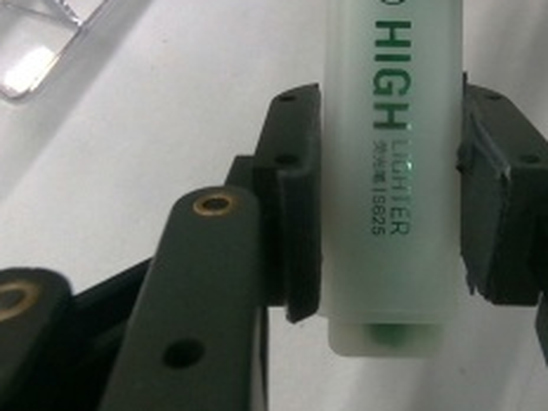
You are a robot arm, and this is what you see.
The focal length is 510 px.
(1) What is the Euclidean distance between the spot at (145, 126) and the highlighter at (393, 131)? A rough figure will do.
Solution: Around 14 centimetres.
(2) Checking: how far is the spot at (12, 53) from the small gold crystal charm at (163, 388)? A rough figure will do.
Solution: Not in view.
